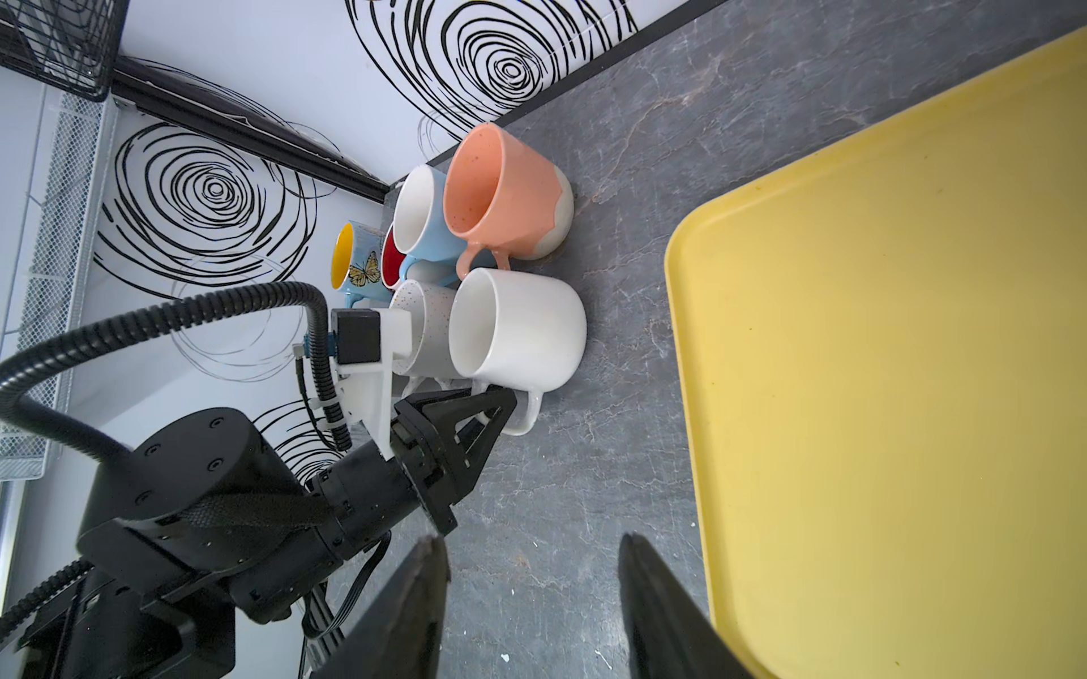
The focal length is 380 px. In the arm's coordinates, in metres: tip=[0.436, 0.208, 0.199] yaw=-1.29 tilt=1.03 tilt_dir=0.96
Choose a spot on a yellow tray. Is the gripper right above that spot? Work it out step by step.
Yellow tray: pixel (877, 286)
Going straight down, the gripper lands at: (759, 491)
Offset right in the picture ~ 0.069 m
Offset up in the picture ~ 0.096 m
Picture right, in the arm's axes = (cos(yaw), sin(yaw)) = (cos(-1.29), sin(-1.29)) = (0.277, -0.961)
Picture up, in the arm's axes = (-sin(yaw), cos(yaw)) = (0.961, 0.277)
Move = offset right * picture right + offset up * picture up = 0.069 * (0.277, -0.961) + 0.096 * (0.961, 0.277) = (0.111, -0.040) m
Goal = tip + move = (0.436, 0.208) + (0.111, -0.040) = (0.547, 0.168) m
Distance to move = sqrt(0.111**2 + (-0.040)**2) = 0.118 m
Lined up (within 0.02 m)? 0.118 >= 0.02, so no
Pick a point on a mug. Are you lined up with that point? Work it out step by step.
Mug: pixel (518, 314)
Going straight down, the gripper lands at: (759, 491)
Offset right in the picture ~ -0.122 m
Offset up in the picture ~ 0.112 m
Picture right, in the arm's axes = (cos(yaw), sin(yaw)) = (cos(-1.29), sin(-1.29)) = (0.277, -0.961)
Picture up, in the arm's axes = (-sin(yaw), cos(yaw)) = (0.961, 0.277)
Move = offset right * picture right + offset up * picture up = -0.122 * (0.277, -0.961) + 0.112 * (0.961, 0.277) = (0.074, 0.148) m
Goal = tip + move = (0.436, 0.208) + (0.074, 0.148) = (0.510, 0.356) m
Distance to move = sqrt(0.074**2 + 0.148**2) = 0.165 m
Lined up (within 0.02 m)? 0.165 >= 0.02, so no
